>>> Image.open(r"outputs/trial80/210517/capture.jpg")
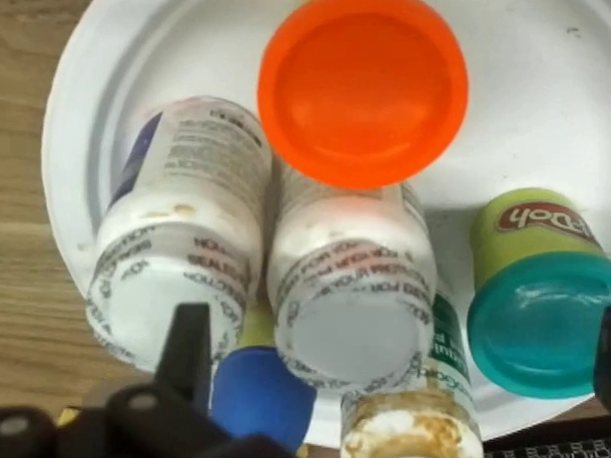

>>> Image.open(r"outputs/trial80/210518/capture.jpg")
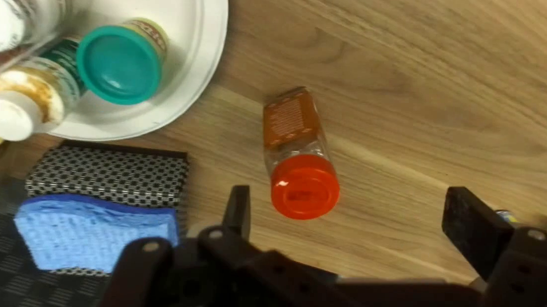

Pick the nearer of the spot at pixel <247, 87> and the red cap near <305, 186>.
the red cap near <305, 186>

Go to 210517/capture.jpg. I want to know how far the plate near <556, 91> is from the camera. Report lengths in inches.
9.1 inches

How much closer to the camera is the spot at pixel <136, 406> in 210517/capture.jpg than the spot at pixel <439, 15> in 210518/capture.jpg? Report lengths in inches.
6.2 inches

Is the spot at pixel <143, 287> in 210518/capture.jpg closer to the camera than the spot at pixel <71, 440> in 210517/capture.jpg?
yes

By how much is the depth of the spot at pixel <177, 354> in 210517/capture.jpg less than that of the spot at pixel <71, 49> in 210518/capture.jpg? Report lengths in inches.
4.6 inches

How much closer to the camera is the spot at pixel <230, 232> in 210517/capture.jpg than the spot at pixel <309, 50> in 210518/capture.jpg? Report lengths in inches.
3.9 inches

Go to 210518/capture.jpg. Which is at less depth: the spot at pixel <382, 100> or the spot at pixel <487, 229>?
the spot at pixel <487, 229>

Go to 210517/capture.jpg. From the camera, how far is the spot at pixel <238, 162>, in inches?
8.1 inches

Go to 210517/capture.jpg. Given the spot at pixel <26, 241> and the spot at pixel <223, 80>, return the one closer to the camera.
the spot at pixel <223, 80>

